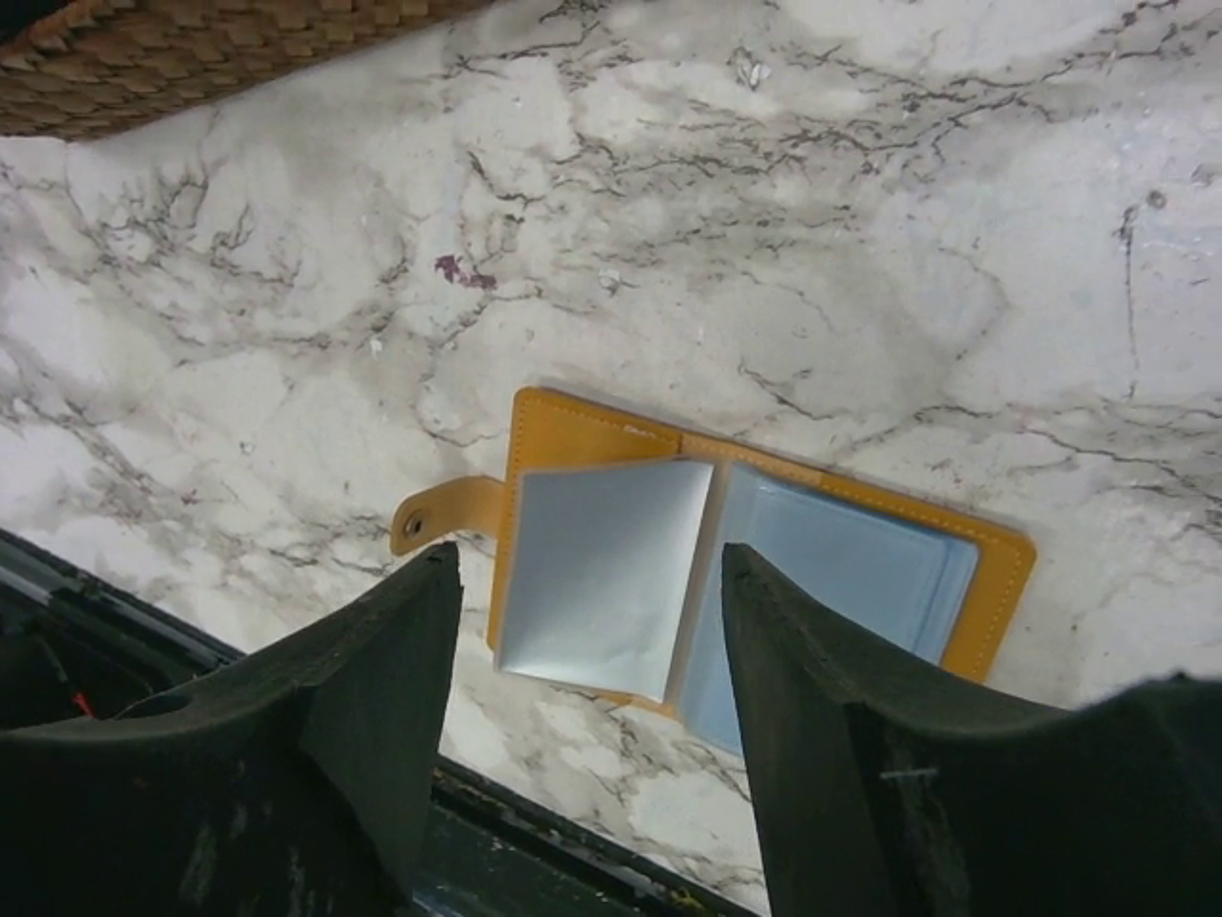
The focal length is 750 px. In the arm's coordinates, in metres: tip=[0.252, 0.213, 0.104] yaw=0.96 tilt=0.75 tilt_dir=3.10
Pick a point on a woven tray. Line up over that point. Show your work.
Woven tray: at (100, 67)
Spot straight below the gripper: (731, 460)
Error right in the picture: about -0.187 m
Error up in the picture: about 0.121 m
Picture right, in the arm's axes = (cos(yaw), sin(yaw)) = (cos(0.96), sin(0.96)) = (0.574, 0.819)
Picture up, in the arm's axes = (-sin(yaw), cos(yaw)) = (-0.819, 0.574)
Move = error right * picture right + error up * picture up = -0.187 * (0.574, 0.819) + 0.121 * (-0.819, 0.574) = (-0.206, -0.084) m
Goal = tip + move = (0.252, 0.213) + (-0.206, -0.084) = (0.046, 0.129) m
Length of the move = sqrt((-0.206)^2 + (-0.084)^2) = 0.222 m
Lined up before moving (within 0.02 m)? 0.222 >= 0.02, so no
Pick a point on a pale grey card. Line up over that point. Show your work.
Pale grey card: at (604, 543)
Spot straight below the gripper: (731, 460)
Error right in the picture: about -0.035 m
Error up in the picture: about -0.025 m
Picture right, in the arm's axes = (cos(yaw), sin(yaw)) = (cos(0.96), sin(0.96)) = (0.574, 0.819)
Picture up, in the arm's axes = (-sin(yaw), cos(yaw)) = (-0.819, 0.574)
Move = error right * picture right + error up * picture up = -0.035 * (0.574, 0.819) + (-0.025) * (-0.819, 0.574) = (0.000, -0.043) m
Goal = tip + move = (0.252, 0.213) + (0.000, -0.043) = (0.252, 0.170) m
Length of the move = sqrt(0.000^2 + (-0.043)^2) = 0.043 m
Lined up before moving (within 0.02 m)? 0.043 >= 0.02, so no
